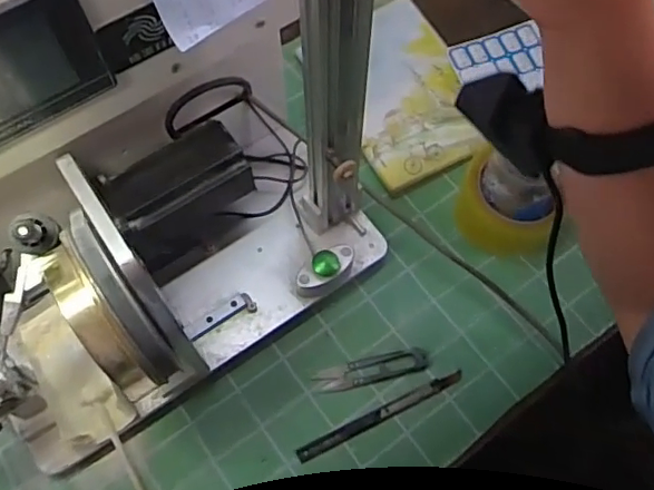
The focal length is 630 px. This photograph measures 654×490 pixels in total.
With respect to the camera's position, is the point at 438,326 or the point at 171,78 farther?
the point at 438,326

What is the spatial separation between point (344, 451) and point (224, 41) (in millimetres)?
339

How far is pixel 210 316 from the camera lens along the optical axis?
542 mm

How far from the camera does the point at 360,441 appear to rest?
1.727 ft

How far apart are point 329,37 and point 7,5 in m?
0.17

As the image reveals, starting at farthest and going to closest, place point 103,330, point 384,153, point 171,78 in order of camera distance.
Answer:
point 384,153 → point 171,78 → point 103,330

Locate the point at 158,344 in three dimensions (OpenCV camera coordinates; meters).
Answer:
(-0.103, 0.061, 0.384)

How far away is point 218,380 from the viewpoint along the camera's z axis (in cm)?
55.0

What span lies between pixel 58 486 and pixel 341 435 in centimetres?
23.6

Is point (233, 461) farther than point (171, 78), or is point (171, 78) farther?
point (233, 461)

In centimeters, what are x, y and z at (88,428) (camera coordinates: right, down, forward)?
(-19.2, 14.8, 50.5)

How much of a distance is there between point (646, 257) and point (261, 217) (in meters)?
0.34

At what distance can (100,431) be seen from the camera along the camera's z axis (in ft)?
1.65

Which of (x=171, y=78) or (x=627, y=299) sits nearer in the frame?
(x=627, y=299)

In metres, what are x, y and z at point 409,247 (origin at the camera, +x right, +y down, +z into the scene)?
(0.077, 0.003, 0.586)

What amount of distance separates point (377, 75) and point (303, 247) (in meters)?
0.23

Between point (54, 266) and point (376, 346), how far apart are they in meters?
0.28

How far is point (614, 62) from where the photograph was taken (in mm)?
263

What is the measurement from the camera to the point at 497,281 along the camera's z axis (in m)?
0.59

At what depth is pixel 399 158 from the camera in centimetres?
62.1

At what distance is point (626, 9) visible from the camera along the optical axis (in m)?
0.25

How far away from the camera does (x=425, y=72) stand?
67.4cm

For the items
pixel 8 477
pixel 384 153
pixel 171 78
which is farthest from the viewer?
pixel 384 153
